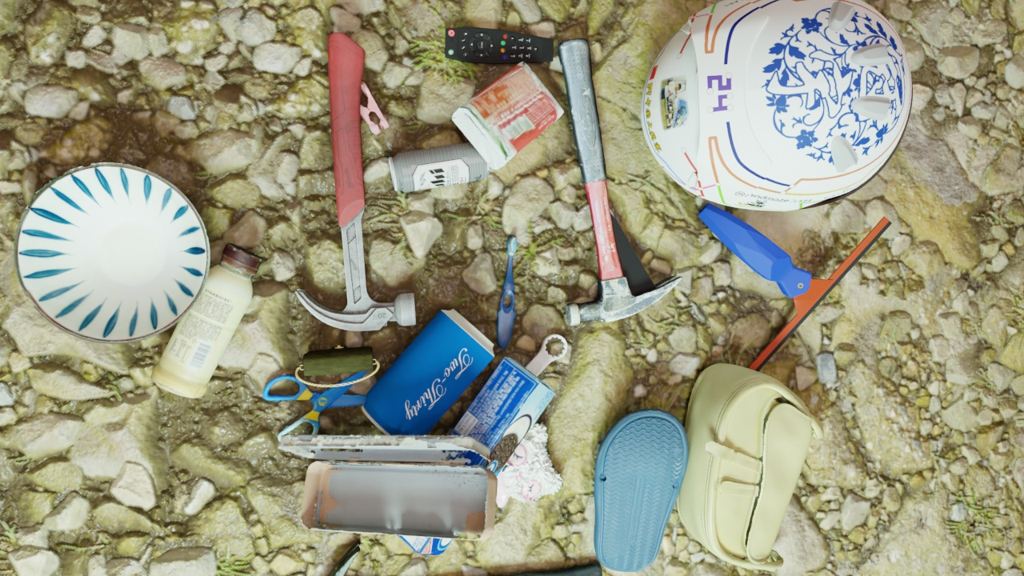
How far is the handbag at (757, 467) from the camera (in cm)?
88.0
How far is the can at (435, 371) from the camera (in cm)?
80.7
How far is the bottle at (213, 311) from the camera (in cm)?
77.4
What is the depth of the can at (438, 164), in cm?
81.5
